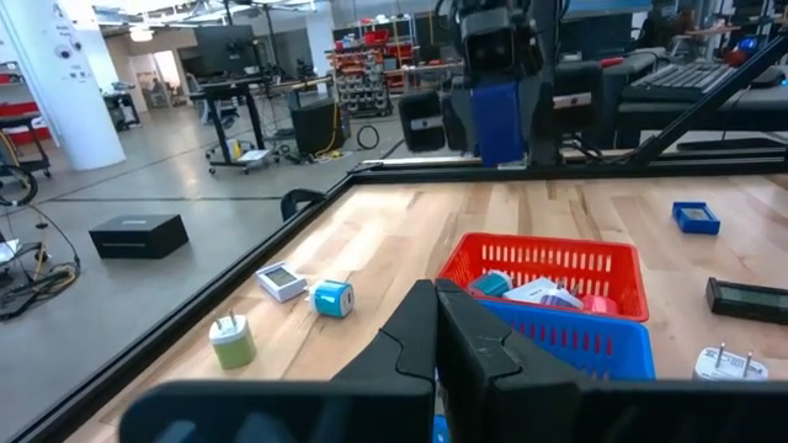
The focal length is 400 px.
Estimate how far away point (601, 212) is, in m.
0.55
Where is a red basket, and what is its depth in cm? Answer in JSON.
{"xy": [597, 266], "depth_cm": 36.0}
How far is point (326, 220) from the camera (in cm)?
62.9
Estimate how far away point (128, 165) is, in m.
4.97
